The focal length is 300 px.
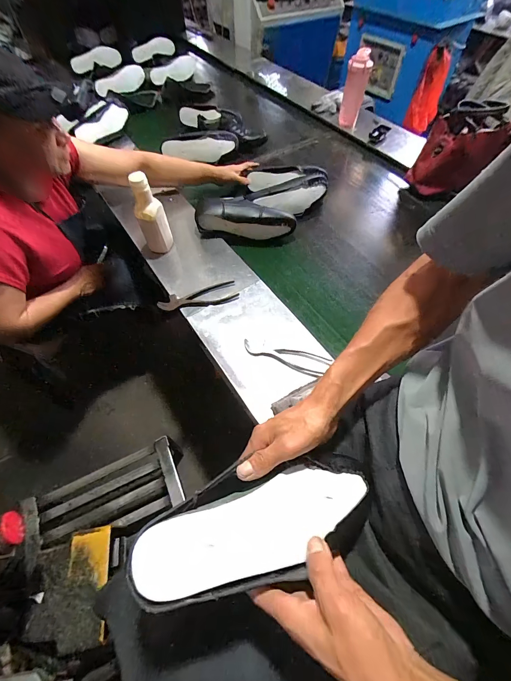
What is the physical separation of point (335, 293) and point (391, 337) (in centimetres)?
48.5

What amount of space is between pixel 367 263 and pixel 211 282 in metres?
0.47

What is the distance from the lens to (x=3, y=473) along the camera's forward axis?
118.2cm

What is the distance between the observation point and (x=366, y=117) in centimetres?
130.8

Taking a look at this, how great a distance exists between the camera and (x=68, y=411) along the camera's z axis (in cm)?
131.0

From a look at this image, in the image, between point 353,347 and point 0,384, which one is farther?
point 0,384

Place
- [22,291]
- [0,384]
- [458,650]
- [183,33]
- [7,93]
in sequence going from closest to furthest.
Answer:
1. [458,650]
2. [7,93]
3. [22,291]
4. [0,384]
5. [183,33]

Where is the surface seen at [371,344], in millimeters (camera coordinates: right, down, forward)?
(141, 4, 365)

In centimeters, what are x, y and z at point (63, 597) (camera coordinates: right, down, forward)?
(-46.0, 61.6, 71.8)

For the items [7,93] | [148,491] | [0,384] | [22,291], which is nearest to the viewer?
[7,93]

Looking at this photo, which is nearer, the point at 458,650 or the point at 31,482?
the point at 458,650

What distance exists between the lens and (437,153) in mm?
968

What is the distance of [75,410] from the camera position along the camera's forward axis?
1.32m

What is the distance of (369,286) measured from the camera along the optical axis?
0.83 meters

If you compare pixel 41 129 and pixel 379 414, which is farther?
pixel 41 129

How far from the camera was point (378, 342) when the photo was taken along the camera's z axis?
0.36 m

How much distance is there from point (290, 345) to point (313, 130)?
3.620 ft

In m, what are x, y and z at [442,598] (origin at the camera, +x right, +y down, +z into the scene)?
(0.203, 0.280, 0.325)

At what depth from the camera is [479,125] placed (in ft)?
3.23

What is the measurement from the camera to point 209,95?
157.8cm

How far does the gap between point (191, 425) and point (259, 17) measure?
2.47 meters

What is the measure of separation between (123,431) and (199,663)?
3.908 feet

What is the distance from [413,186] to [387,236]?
0.828ft
